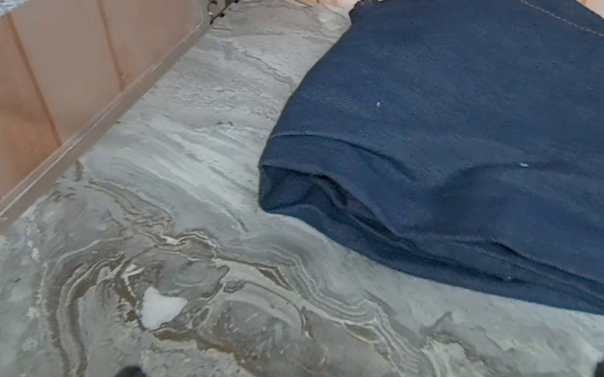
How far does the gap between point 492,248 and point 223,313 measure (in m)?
0.128

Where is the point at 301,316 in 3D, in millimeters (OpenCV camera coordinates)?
(2, 54, 247)

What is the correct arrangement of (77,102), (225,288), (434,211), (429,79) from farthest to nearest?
1. (77,102)
2. (429,79)
3. (225,288)
4. (434,211)

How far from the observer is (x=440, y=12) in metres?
0.314

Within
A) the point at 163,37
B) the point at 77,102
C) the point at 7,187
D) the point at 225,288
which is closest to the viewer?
the point at 225,288

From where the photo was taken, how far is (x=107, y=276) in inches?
10.62

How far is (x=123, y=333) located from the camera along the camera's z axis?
249 millimetres

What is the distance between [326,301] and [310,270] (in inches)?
0.75

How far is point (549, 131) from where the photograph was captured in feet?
0.902

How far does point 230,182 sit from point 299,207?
58 millimetres

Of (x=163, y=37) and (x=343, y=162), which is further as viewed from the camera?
(x=163, y=37)

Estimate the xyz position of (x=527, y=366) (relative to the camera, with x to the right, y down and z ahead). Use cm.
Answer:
(10.0, 7.2, 22.2)

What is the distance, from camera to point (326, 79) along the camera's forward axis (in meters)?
0.284

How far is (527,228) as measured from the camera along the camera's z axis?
215 millimetres

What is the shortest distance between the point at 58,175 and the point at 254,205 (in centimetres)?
11.9

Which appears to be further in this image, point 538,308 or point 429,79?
point 429,79

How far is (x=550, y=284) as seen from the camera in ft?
0.750

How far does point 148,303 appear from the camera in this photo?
10.16 inches

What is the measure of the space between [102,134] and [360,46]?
17.5 cm

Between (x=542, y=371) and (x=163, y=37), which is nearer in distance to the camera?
(x=542, y=371)

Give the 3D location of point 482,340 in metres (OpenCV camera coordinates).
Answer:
(0.084, 0.064, 0.232)

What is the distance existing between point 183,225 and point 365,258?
100 millimetres

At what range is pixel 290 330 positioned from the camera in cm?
24.3
